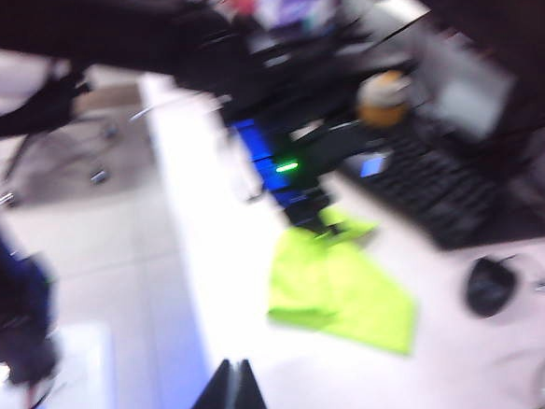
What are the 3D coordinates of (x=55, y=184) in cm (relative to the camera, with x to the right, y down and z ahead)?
(-101.9, -9.5, 200.7)

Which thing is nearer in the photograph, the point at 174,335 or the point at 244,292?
the point at 244,292

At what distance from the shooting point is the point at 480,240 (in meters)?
0.657

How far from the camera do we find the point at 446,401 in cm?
48.4

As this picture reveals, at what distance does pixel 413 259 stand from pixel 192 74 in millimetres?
462

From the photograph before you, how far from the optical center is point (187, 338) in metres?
1.406

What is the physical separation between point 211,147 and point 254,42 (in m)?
0.564

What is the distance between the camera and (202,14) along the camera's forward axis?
29.3cm

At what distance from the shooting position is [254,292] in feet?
1.950

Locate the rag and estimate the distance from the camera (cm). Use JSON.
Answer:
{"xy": [339, 289], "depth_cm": 58.9}

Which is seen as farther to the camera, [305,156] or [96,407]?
[96,407]

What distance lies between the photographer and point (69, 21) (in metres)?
0.271

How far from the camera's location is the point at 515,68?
1.936 feet

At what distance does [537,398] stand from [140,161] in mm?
1979

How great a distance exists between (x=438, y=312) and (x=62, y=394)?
0.474 metres

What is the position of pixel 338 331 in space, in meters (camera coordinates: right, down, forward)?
(0.084, 0.162, 0.547)

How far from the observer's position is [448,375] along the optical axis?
0.506 meters

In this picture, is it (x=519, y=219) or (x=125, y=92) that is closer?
(x=519, y=219)
